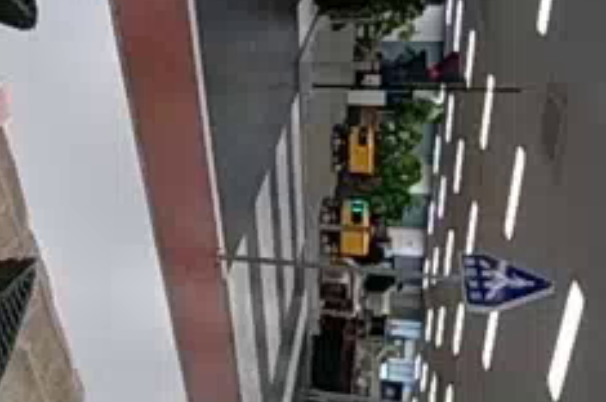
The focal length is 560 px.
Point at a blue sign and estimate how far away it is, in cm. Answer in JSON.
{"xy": [501, 284], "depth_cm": 319.2}
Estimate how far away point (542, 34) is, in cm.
600.9
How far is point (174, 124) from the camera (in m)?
2.938
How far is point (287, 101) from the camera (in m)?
6.171
